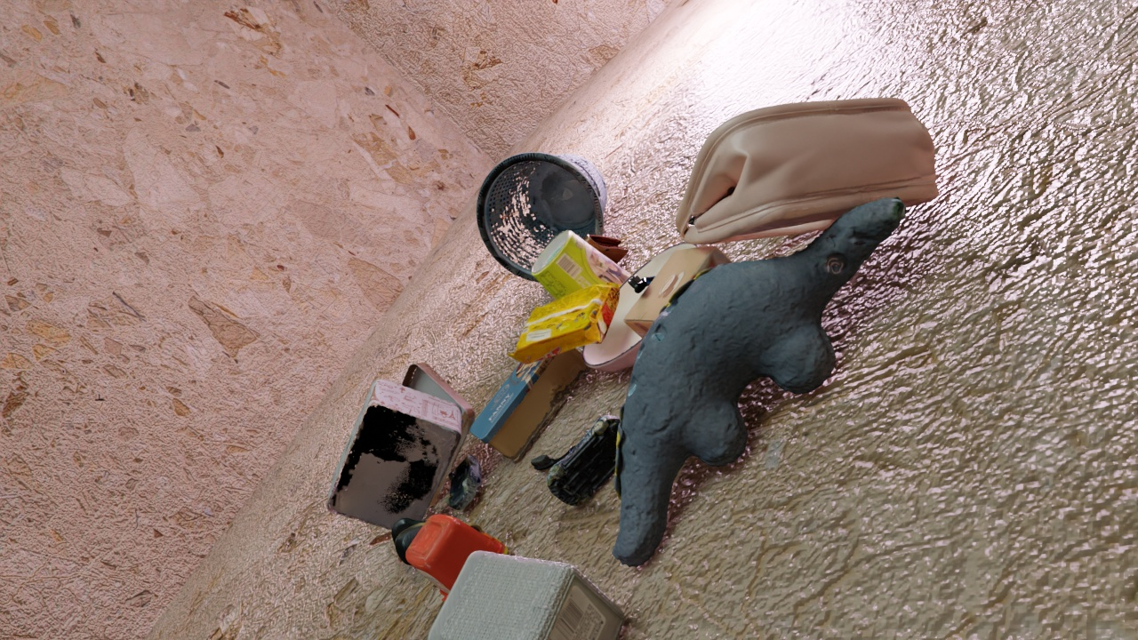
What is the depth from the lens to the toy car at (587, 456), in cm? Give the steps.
Opposite edges: (549, 489), (619, 420)
Actual span across the line of sight: about 9.7 cm
Span in the image = sqrt((619 - 549)^2 + (489 - 420)^2) = 98 px
Focal length: about 820 px
Depth = focal length * actual span / span in the image = 820 * 9.7 / 98 = 81.2 cm
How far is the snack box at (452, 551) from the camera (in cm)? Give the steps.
Opposite edges: (400, 533), (506, 551)
Actual span across the line of sight: about 11.4 cm
Span in the image = sqrt((506 - 400)^2 + (551 - 533)^2) = 108 px
Depth = focal length * actual span / span in the image = 820 * 11.4 / 108 = 86.6 cm
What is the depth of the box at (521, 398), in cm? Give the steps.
Opposite edges: (575, 349), (499, 452)
Actual span across the line of sight: about 16.6 cm
Span in the image = sqrt((575 - 499)^2 + (452 - 349)^2) = 128 px
Depth = focal length * actual span / span in the image = 820 * 16.6 / 128 = 106.3 cm
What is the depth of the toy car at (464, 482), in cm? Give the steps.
Opposite edges: (466, 455), (464, 510)
Actual span across the line of sight: about 7.2 cm
Span in the image = sqrt((466 - 464)^2 + (510 - 455)^2) = 55 px
Depth = focal length * actual span / span in the image = 820 * 7.2 / 55 = 107.3 cm
